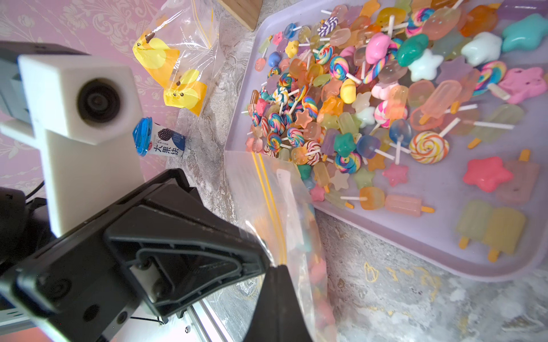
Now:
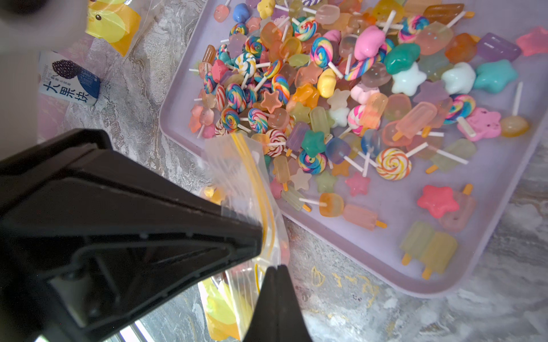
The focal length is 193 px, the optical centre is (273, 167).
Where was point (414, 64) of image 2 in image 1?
[426, 51]
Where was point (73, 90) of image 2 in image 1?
[169, 148]
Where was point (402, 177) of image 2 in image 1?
[441, 158]
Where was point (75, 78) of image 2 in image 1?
[170, 139]
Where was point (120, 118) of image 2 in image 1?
[198, 161]
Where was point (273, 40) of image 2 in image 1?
[299, 71]
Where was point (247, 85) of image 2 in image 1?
[284, 111]
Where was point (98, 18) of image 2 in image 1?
[182, 95]
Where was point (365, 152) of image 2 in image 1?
[395, 142]
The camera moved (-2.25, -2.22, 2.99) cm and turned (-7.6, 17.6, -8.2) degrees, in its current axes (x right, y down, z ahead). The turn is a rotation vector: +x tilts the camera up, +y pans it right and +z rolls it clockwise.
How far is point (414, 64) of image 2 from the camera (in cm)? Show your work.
Match in image 1: (426, 51)
Lens distortion: small, but non-square pixels can throw off triangulation
Estimated depth ≈ 15.0 cm
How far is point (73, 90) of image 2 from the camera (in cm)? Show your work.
Match in image 1: (169, 148)
Lens distortion: small
Without the rotation = (169, 148) rotated by (7.6, -17.6, 8.2) degrees = (76, 88)
Disparity in x = 76 − 73 = 3 px, too small to triangulate
Estimated depth ≈ 37.3 cm
